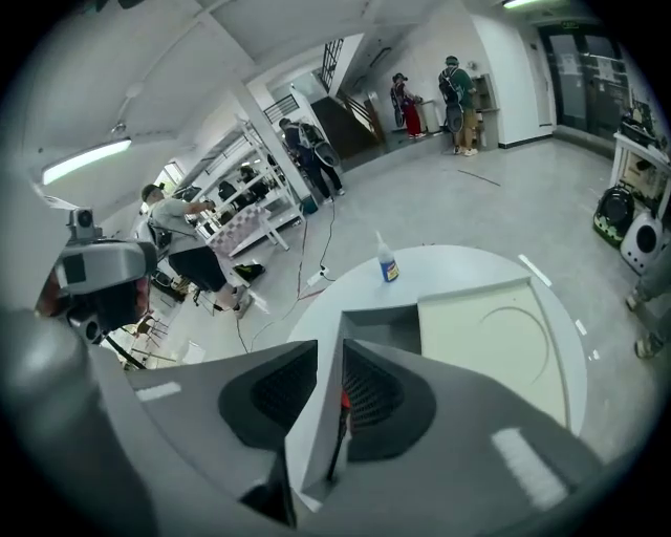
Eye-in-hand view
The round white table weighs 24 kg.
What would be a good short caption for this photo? Gripper above a round table in a busy workspace
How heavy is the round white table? 24 kg
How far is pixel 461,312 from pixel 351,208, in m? ~2.26 m
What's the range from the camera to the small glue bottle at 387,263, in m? ~0.26 m
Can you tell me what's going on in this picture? A gripper reaches over a round white table holding a small bottle and a shallow open box, while several people stand around a bright room with shelves and stairs behind.
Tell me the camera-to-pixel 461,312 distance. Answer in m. ~0.14 m
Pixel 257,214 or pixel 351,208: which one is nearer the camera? Pixel 257,214
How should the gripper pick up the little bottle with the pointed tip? Gently around its body, keeping it upright
